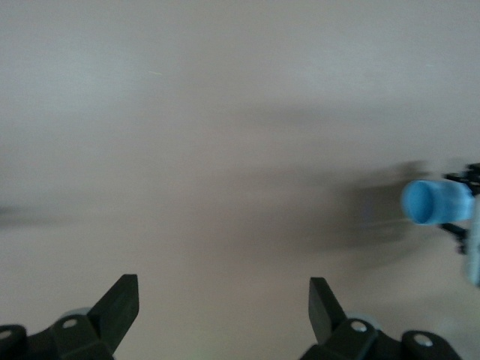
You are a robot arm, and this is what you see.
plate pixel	Not in this picture.
